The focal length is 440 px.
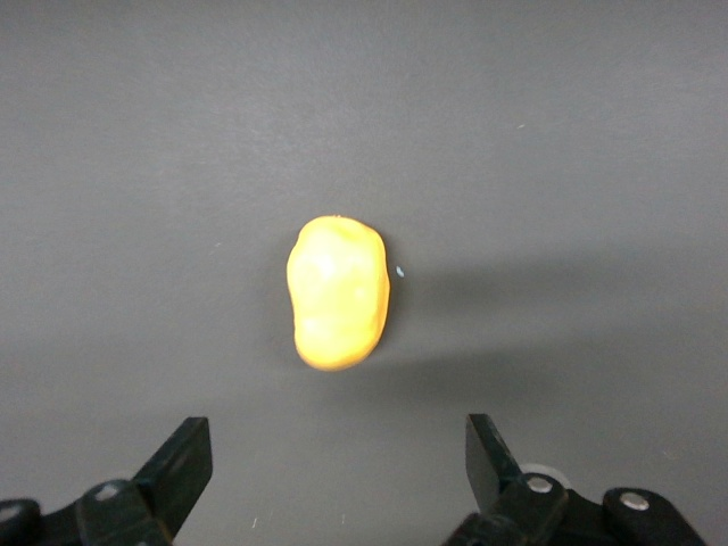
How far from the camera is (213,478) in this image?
32.5cm

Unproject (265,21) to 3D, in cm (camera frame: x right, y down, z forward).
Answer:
(-6.4, -16.2, 27.6)

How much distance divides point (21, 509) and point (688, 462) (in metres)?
0.38

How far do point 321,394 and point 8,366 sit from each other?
0.23 meters

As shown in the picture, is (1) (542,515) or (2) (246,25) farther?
(2) (246,25)

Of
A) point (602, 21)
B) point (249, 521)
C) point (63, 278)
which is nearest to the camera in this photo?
point (602, 21)

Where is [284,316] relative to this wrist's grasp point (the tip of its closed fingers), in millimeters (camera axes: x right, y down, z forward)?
(-47, -35, 141)

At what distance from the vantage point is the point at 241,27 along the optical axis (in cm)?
27.7

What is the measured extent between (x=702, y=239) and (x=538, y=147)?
0.13 metres

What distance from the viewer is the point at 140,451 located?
0.32 m

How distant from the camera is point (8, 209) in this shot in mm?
298

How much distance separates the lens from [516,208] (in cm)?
29.0

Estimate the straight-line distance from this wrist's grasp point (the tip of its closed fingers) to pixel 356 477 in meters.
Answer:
0.18

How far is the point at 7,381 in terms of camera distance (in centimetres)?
31.7

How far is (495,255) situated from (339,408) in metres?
0.15

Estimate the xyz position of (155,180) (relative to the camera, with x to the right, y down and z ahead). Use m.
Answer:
(-0.142, -0.065, 0.293)

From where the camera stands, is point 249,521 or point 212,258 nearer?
point 212,258

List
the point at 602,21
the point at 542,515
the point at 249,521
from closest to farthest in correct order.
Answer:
the point at 542,515
the point at 602,21
the point at 249,521

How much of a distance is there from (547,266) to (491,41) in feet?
0.49

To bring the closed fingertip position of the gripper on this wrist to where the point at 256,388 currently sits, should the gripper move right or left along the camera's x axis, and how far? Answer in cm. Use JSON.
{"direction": "left", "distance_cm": 6.9}

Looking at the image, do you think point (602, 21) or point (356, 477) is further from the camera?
point (356, 477)

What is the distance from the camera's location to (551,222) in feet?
0.95

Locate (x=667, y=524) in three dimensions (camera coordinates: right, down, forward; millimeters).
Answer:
(62, 51, 90)

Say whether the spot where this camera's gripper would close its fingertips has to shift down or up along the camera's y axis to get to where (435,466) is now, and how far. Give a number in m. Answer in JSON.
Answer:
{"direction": "down", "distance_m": 0.075}

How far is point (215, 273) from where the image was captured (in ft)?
0.99

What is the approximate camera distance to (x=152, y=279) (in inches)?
11.93

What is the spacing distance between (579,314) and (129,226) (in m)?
0.31
